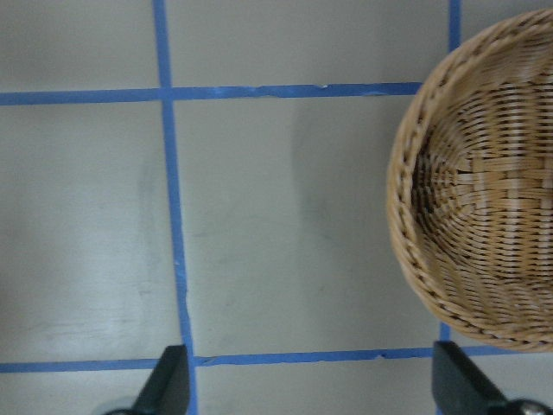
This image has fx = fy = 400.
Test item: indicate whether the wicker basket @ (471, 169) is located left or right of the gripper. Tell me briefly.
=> Should be right.
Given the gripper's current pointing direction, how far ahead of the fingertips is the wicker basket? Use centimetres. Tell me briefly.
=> Around 18.4 centimetres forward.
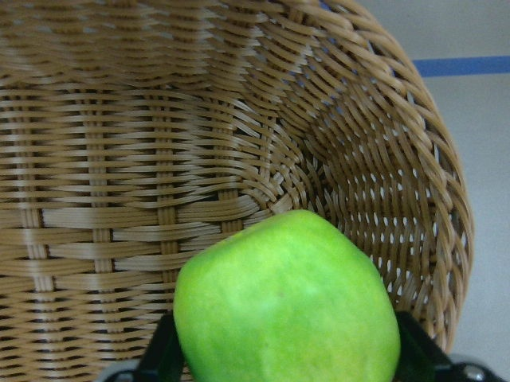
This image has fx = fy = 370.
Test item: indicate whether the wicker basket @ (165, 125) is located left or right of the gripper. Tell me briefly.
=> Should be left.
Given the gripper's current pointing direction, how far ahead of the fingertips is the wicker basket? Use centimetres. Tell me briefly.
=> Around 4.1 centimetres forward.
